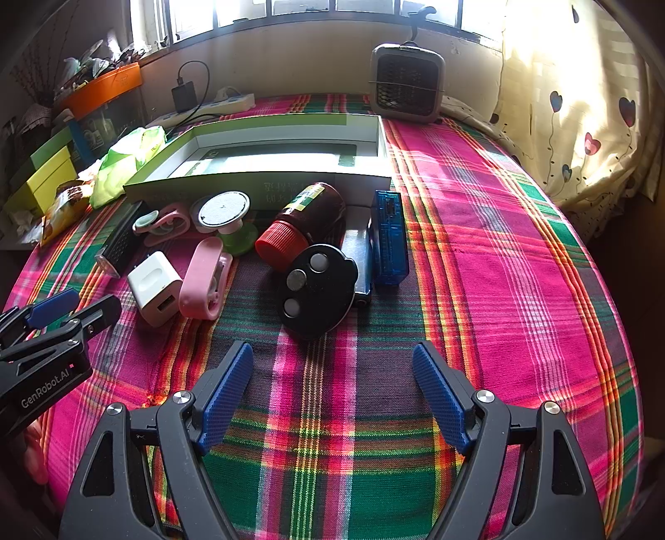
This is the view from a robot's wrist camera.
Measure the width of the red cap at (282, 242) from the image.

2.2 cm, roughly.

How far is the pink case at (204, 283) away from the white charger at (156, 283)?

It comes to 3.5 cm.

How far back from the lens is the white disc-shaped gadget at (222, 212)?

The camera is 14.1 cm from the white disc-shaped gadget at (222, 212).

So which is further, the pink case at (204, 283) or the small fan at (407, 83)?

The small fan, I'd say.

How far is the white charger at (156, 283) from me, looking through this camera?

The depth is 12.3 cm.

